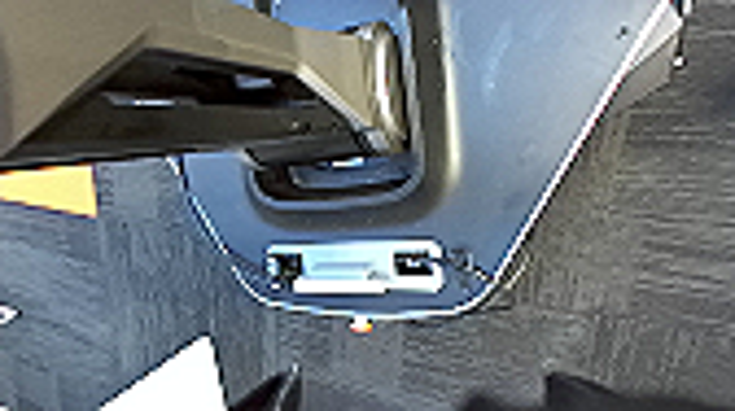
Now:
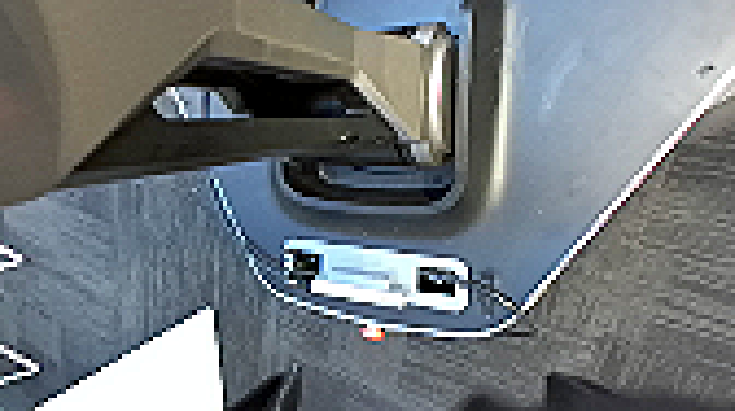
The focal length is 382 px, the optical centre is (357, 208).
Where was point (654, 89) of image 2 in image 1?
[580, 57]
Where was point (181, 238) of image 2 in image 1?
[172, 269]
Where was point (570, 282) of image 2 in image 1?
[553, 260]
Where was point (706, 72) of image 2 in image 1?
[621, 37]
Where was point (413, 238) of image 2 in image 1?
[386, 225]
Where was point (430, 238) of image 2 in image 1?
[402, 223]
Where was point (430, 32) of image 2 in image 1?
[370, 28]
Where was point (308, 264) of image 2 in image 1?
[291, 268]
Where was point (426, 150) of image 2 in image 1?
[382, 137]
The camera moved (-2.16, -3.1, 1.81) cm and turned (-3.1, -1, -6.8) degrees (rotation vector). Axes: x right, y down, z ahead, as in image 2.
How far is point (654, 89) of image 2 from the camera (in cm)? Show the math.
Same point in image 1: (580, 57)
Lens distortion: small
Corrected for the turn = (580, 57) rotated by (3.1, 1, 6.8) degrees = (612, 60)
Shift in x = 612 - 654 = -42 px
Pixels from centre = 612 - 357 = 255 px
Depth = (focal length * move right - pixels from centre * move ahead) / shift = (382 * (-2.16) - 255 * 1.81) / (-42) = (-825.12 - 461.55) / (-42) = -1286.67 / (-42) = 30.6 cm
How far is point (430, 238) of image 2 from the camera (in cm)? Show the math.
Same point in image 1: (402, 223)
Lens distortion: small
Corrected for the turn = (402, 223) rotated by (3.1, 1, 6.8) degrees = (408, 208)
Shift in y = 208 - 238 = -30 px
Pixels from centre = 208 - 208 = 0 px
Depth = (focal length * move down - pixels from centre * move ahead) / shift = (382 * (-3.1) - 0 * 1.81) / (-30) = (-1184.2 - 0) / (-30) = -1184.2 / (-30) = 39.5 cm
